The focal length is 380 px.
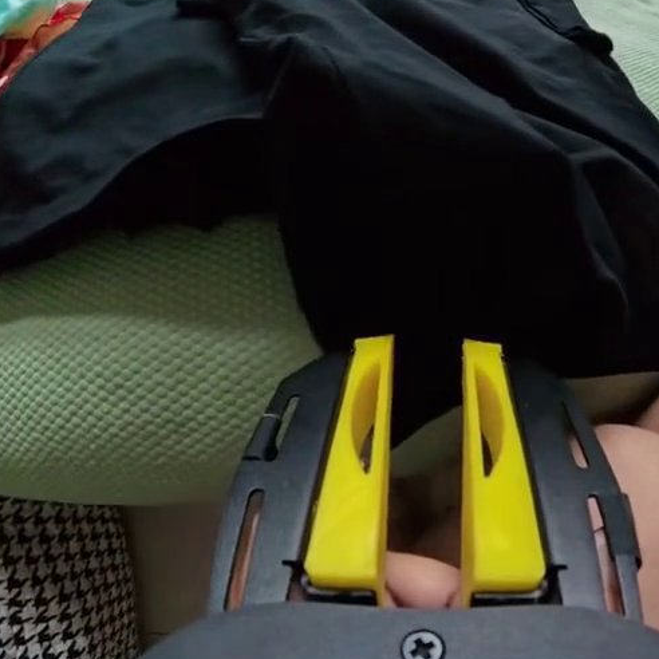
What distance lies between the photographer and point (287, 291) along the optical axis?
10.39 inches

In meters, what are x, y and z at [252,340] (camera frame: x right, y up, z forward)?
(-0.053, -0.007, 0.257)

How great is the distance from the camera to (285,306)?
10.29 inches

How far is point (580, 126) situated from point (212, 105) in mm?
332

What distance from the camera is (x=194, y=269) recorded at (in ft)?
0.888

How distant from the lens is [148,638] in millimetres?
619

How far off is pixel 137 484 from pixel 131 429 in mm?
58

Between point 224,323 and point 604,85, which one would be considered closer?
point 224,323

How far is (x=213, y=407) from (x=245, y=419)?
0.94 inches

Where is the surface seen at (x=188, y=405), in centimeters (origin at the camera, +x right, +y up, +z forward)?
(-10.0, -5.0, 25.4)

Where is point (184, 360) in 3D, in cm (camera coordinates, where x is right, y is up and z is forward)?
(-10.2, -2.0, 25.6)

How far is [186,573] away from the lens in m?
0.675

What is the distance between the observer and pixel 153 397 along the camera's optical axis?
25.3 cm

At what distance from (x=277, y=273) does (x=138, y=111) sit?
0.190 m

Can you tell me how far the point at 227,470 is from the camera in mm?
266

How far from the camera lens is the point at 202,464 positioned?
264mm

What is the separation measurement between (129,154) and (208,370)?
17.5 cm

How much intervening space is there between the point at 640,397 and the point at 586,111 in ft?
1.011

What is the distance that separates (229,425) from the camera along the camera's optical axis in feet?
0.837
